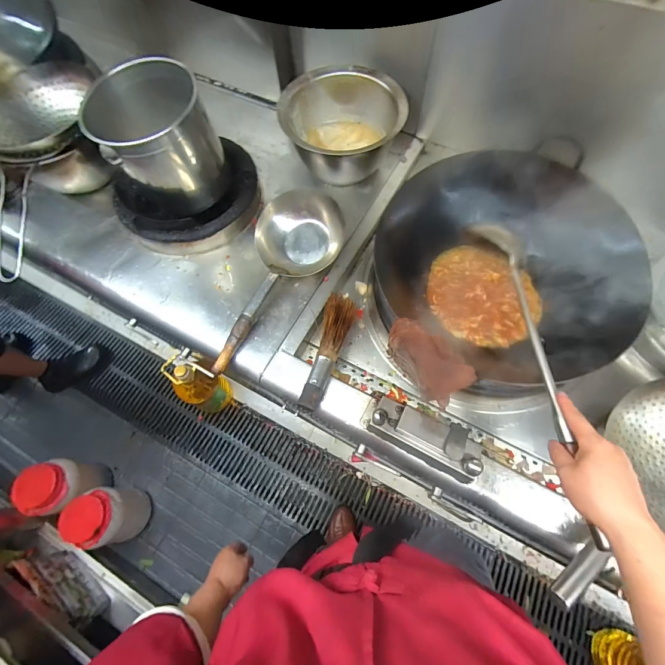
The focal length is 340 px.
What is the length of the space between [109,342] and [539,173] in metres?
1.75

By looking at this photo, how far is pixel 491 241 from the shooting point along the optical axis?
0.60 m

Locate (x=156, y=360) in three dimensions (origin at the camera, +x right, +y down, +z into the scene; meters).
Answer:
(-0.826, 0.130, 1.591)

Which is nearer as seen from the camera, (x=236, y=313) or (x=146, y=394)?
(x=236, y=313)

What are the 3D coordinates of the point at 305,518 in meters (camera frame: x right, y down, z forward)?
(-0.102, 0.714, 1.301)

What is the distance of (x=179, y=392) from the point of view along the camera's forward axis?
123.9 cm

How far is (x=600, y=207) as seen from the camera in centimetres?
61.6

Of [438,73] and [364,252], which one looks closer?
[364,252]

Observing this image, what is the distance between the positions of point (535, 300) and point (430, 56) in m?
0.83

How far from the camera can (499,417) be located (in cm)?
70.5

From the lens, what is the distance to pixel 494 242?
23.39 inches

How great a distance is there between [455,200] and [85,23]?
1.52m

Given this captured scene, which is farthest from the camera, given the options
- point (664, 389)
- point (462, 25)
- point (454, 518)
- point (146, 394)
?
point (146, 394)

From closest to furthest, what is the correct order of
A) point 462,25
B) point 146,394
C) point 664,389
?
point 664,389, point 462,25, point 146,394

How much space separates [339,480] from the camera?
4.430 ft

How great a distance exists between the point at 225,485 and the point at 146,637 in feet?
3.47

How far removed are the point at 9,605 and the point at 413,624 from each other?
106.2 cm

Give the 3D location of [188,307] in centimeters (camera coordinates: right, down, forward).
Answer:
(-32.5, -5.7, 76.4)

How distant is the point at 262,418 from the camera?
57.33 inches

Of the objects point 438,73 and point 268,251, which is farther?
point 438,73

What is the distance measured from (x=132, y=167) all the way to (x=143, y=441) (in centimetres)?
115.3

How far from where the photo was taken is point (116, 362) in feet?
5.10

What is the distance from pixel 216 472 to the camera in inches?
54.28
